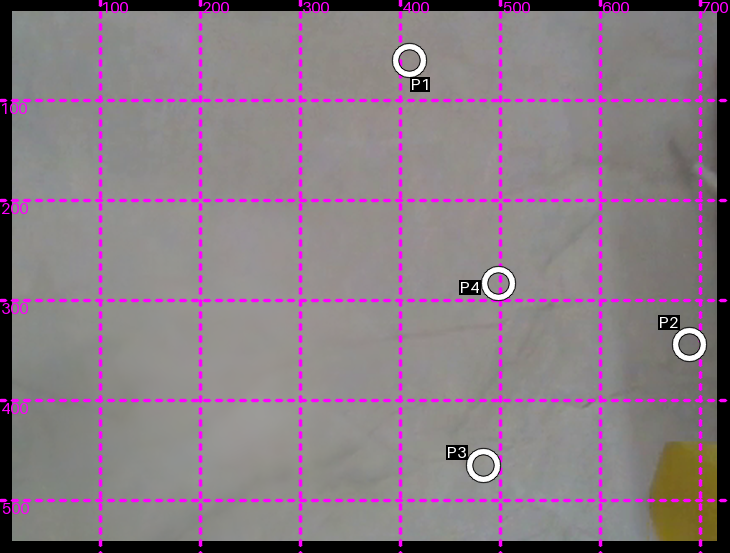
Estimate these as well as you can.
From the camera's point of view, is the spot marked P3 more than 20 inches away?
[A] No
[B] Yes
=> [A]
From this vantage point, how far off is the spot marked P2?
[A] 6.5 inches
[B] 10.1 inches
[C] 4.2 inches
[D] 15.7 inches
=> [D]
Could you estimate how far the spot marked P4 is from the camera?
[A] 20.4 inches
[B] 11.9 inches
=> [B]
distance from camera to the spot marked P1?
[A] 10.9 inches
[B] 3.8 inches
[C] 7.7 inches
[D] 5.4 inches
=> [A]
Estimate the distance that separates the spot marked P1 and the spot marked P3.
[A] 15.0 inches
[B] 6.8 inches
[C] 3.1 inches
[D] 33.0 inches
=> [B]
